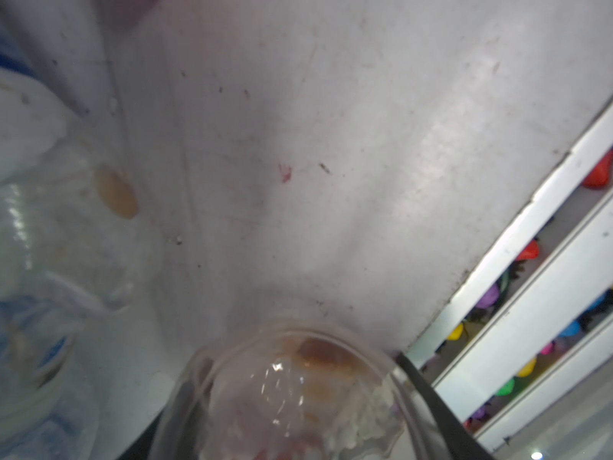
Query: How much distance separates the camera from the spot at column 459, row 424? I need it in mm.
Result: From where the picture was taken, the spot at column 459, row 424 is about 66 mm away.
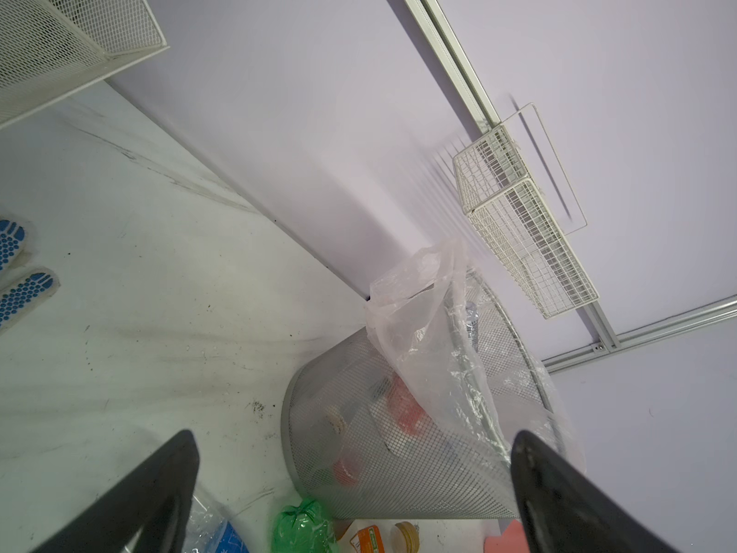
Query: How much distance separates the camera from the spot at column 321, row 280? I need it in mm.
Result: From where the picture was taken, the spot at column 321, row 280 is about 626 mm away.
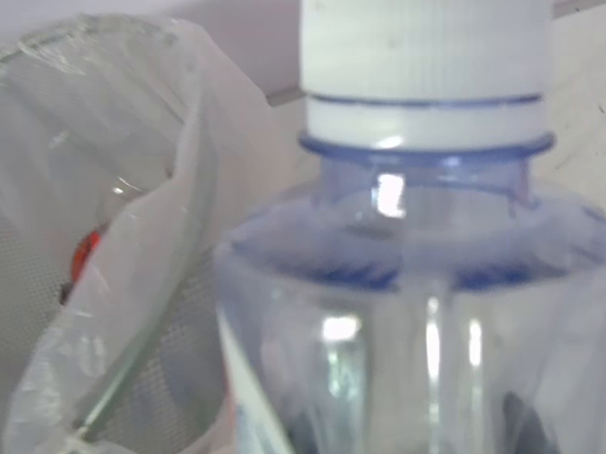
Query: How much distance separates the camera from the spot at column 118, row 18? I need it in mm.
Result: From where the picture was taken, the spot at column 118, row 18 is about 311 mm away.
